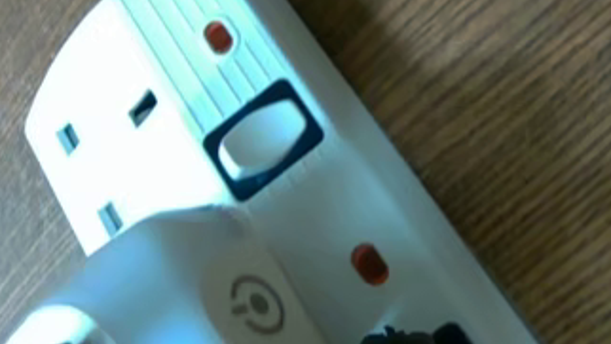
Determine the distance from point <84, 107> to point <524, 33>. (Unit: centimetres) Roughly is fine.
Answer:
approx 9cm
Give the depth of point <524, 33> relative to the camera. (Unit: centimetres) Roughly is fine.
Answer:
Estimated at 11cm.
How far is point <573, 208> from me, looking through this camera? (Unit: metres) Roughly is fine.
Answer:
Point <573, 208> sits about 0.10m away.
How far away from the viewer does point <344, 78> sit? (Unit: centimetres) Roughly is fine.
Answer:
Depth: 13cm.
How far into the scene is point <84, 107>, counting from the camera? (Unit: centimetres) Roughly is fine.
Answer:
It's about 14cm away.
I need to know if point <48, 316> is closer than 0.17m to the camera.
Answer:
Yes
